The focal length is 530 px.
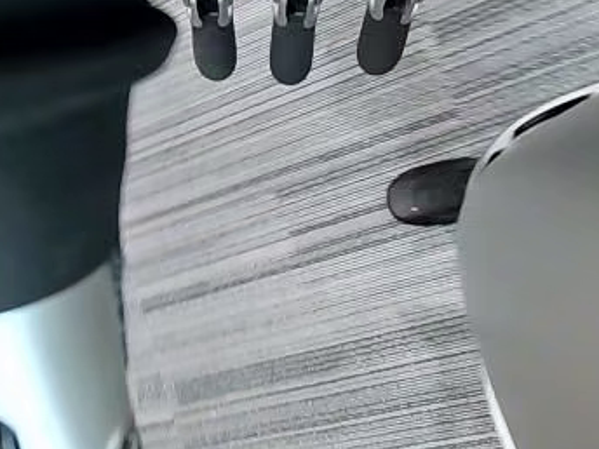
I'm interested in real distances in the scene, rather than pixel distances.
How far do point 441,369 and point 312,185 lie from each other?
262mm

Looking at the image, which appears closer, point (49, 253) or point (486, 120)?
point (49, 253)

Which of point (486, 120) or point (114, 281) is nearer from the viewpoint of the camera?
point (114, 281)

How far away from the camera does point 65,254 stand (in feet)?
0.26

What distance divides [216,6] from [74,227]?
3.73 inches

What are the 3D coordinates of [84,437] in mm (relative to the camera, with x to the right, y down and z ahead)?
(-43, 43, 104)

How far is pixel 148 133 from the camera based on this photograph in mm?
710

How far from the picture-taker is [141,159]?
28.15 inches

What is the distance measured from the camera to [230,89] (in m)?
0.68

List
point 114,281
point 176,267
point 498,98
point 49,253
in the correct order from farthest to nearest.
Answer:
point 176,267 > point 498,98 > point 114,281 > point 49,253

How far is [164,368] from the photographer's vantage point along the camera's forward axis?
2.364 feet

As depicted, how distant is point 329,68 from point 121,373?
581 mm

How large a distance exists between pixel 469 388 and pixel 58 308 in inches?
24.19

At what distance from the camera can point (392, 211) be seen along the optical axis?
2.063 feet

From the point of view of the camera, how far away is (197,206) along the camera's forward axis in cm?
69.6

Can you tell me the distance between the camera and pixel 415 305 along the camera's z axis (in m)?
0.63

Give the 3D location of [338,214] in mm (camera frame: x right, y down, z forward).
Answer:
(47, -12, 647)

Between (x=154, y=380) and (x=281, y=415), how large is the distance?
185mm

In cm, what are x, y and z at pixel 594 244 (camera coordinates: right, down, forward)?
(8.7, 0.6, 16.3)

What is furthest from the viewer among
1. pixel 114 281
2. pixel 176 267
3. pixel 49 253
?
pixel 176 267

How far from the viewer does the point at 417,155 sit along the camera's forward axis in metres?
0.62

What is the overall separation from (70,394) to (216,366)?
2.073 ft

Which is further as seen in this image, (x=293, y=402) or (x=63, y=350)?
(x=293, y=402)
